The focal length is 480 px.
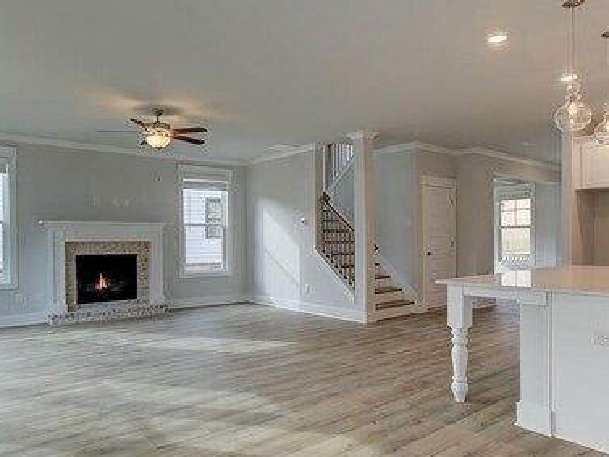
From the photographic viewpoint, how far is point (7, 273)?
267 inches

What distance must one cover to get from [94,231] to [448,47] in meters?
5.76

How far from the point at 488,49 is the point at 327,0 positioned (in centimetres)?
148

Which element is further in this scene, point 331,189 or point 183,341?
point 331,189

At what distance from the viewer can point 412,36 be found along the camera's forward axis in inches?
139

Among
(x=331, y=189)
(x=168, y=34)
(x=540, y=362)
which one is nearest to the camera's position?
(x=540, y=362)

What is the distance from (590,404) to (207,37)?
3.50m

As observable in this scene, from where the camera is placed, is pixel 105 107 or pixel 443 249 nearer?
pixel 105 107

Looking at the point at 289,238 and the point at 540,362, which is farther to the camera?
the point at 289,238

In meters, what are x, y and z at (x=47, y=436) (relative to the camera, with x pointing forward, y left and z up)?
(2.94, 1.58, -1.29)

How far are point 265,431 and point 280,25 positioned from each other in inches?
107

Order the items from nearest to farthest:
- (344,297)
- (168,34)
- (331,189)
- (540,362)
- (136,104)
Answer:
(540,362), (168,34), (136,104), (344,297), (331,189)

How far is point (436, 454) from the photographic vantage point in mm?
2582

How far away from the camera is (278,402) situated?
11.4 feet

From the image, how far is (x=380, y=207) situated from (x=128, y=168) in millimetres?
4239

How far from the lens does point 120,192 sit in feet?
25.6

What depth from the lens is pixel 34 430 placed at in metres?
3.04

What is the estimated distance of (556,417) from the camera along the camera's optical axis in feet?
9.19

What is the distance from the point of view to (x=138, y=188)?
7.98 meters

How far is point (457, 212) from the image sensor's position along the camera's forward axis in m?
8.14

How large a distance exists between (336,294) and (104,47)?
466cm

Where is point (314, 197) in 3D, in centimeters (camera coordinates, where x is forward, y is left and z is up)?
(768, -16, 48)

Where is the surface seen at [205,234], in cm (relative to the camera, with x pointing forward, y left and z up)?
(879, 179, -13)
